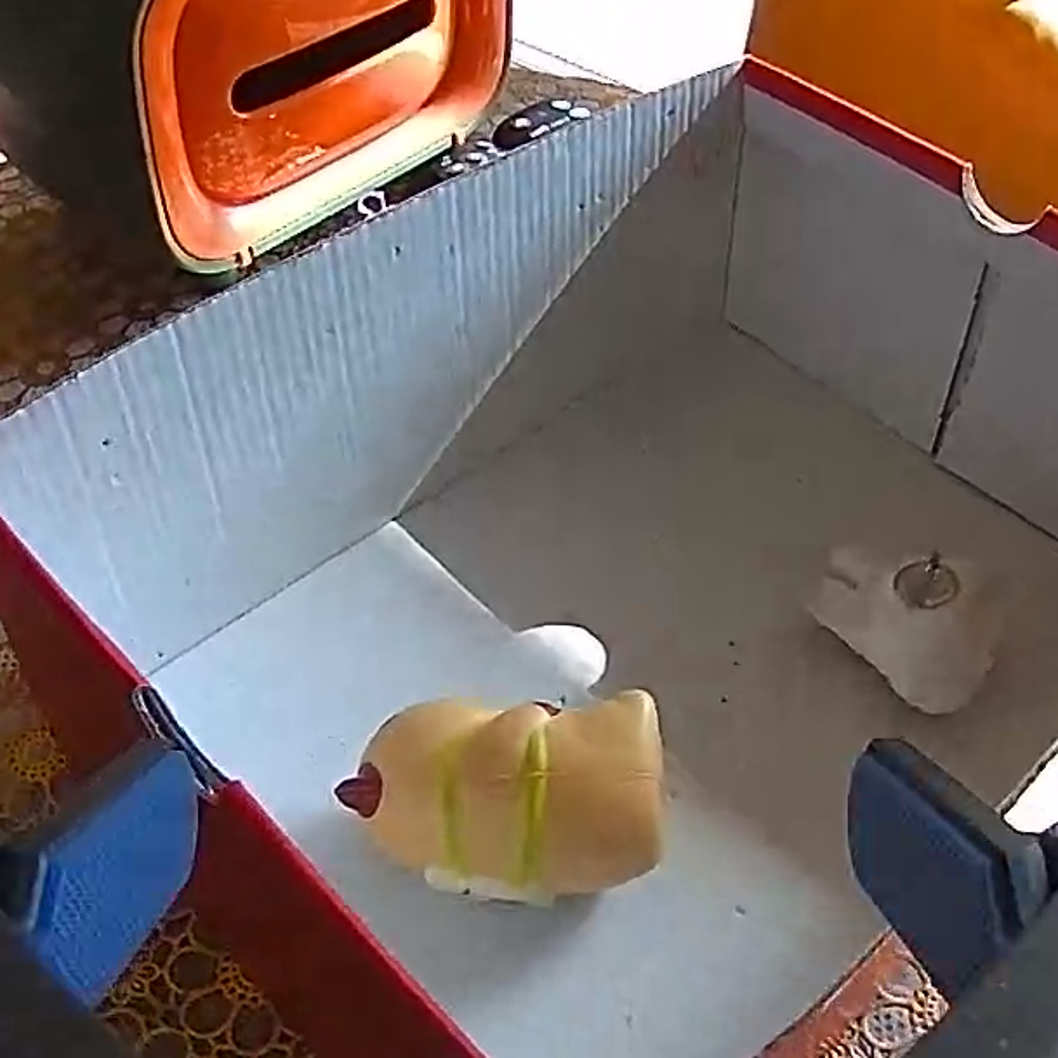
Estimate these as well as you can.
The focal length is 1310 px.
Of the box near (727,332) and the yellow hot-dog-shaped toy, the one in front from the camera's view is the yellow hot-dog-shaped toy.
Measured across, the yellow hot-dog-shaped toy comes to 4.4 cm.
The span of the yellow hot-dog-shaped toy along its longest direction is 7.4 cm.
